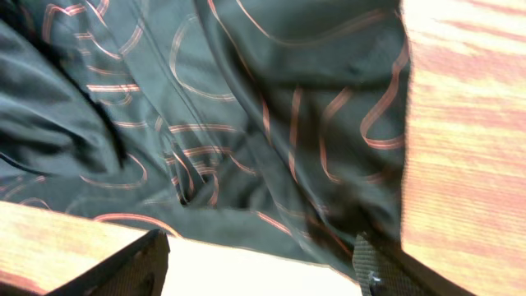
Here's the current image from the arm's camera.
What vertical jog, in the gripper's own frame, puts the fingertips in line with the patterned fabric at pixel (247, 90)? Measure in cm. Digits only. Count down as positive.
-4.0
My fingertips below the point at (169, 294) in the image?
no
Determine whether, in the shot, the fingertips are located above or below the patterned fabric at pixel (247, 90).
below
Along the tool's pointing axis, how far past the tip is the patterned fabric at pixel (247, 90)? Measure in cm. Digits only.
6.7
